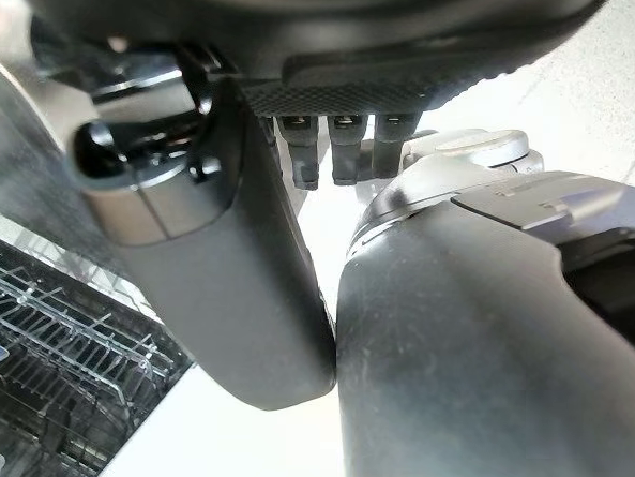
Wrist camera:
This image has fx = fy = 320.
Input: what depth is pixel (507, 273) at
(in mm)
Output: Depth: 67mm.
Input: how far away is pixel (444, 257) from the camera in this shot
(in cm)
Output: The depth is 7.4cm.
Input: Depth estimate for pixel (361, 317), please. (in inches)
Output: It's 3.0in away.
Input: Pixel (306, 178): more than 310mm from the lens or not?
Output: No.
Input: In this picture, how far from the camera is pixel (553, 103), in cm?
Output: Close to 67.6cm.
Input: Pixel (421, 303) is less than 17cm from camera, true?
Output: Yes.
